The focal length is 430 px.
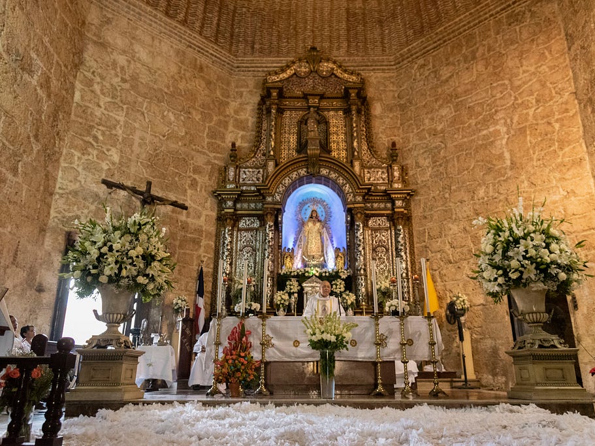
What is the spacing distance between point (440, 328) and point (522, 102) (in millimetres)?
5238

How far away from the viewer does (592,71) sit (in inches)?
322

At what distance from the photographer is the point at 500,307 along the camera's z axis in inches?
341

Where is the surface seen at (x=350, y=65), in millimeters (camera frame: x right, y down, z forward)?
(1508, -4477, 12302)

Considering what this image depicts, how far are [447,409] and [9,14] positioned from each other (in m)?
8.42

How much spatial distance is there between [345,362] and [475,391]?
2589 millimetres

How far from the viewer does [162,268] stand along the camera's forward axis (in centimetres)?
539

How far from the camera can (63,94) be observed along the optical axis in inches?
344

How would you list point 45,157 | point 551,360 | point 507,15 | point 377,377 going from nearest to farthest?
point 551,360, point 377,377, point 45,157, point 507,15

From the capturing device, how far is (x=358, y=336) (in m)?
6.34

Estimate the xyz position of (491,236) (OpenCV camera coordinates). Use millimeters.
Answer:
(2465, 174, 5468)

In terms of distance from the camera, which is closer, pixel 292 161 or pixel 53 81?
pixel 53 81

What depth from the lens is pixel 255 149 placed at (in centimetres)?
1107

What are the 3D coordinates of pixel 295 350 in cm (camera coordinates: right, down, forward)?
(-3, 183, 624)

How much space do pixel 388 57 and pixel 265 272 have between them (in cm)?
851

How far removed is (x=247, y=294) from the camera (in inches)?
364

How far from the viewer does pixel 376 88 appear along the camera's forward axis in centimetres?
1196

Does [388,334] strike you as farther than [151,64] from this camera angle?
No

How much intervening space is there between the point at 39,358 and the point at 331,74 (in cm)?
1031

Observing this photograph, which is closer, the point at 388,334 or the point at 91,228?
the point at 91,228

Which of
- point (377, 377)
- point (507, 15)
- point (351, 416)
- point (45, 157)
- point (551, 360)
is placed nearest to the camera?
point (351, 416)

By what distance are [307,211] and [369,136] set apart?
2530mm

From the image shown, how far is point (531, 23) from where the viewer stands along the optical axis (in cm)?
966
